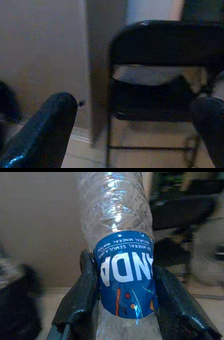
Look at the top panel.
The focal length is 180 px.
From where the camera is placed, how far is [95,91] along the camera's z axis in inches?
33.51

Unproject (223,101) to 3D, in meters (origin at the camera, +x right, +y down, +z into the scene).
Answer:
(0.052, 0.008, 0.080)

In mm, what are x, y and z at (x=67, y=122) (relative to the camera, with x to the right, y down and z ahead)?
(-21, 18, 87)

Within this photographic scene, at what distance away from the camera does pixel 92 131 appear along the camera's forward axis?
0.966 metres

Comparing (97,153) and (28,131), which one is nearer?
(28,131)

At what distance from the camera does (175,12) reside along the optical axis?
0.976 metres

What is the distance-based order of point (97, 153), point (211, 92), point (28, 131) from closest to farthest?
1. point (28, 131)
2. point (211, 92)
3. point (97, 153)

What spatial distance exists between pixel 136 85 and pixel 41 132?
30.22 inches

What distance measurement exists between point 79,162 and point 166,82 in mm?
596

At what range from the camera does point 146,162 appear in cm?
91.7

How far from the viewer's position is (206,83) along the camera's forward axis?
72.1 centimetres

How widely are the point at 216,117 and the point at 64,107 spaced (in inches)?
2.72

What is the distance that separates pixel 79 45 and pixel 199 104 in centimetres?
72.6

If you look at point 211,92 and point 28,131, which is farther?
point 211,92

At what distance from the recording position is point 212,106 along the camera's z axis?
0.267 ft

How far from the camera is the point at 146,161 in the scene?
0.922 meters

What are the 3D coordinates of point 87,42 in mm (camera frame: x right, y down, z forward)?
(-96, -161, 712)

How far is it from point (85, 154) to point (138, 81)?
1.621 ft

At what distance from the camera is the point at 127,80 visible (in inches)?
31.75

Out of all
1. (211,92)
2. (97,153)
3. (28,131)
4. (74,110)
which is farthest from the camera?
(97,153)

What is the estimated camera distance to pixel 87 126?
1.006 metres

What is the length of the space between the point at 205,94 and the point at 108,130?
438 mm

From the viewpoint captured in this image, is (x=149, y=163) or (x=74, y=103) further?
(x=149, y=163)
